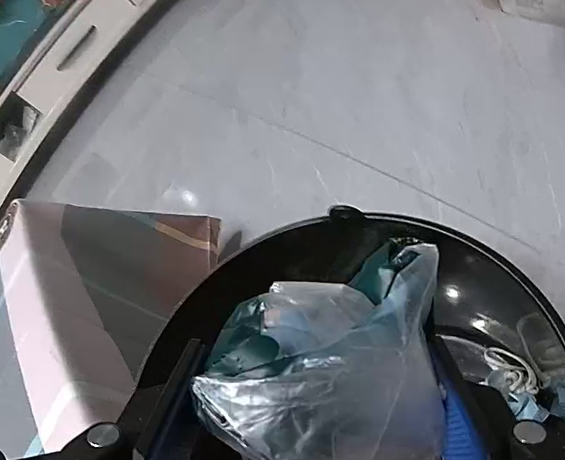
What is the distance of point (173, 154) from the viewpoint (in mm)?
1154

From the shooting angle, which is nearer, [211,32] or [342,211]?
[342,211]

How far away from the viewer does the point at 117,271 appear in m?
0.60

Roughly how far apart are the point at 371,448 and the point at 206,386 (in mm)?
38

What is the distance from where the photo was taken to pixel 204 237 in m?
0.77

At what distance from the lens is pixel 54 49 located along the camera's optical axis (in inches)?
61.19

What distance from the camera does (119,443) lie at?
0.237 feet

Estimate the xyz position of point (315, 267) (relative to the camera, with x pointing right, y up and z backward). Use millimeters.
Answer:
(17, -19, -226)

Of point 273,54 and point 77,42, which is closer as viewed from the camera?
point 273,54

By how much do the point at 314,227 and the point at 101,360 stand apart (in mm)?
239

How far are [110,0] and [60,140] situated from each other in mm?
647

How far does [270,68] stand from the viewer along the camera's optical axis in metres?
1.09

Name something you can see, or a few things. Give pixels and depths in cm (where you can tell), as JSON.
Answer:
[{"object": "bin", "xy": [494, 296], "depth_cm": 16.7}, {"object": "clear bag", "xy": [333, 386]}]

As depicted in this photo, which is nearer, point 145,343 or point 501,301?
point 501,301

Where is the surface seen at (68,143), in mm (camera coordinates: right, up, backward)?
(-912, 362, -1704)

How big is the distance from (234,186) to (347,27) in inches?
19.04

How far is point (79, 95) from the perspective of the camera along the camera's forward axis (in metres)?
1.76

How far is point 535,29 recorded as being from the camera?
0.69m
